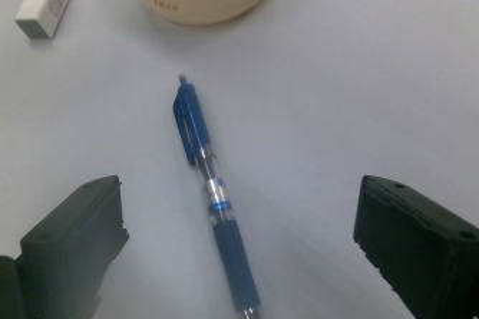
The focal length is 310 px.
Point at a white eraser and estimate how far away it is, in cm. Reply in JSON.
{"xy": [42, 16], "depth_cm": 21.8}
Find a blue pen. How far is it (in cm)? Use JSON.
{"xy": [217, 194], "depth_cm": 15.3}
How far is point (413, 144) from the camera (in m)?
0.159
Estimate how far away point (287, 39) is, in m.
0.200
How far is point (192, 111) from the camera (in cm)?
17.3
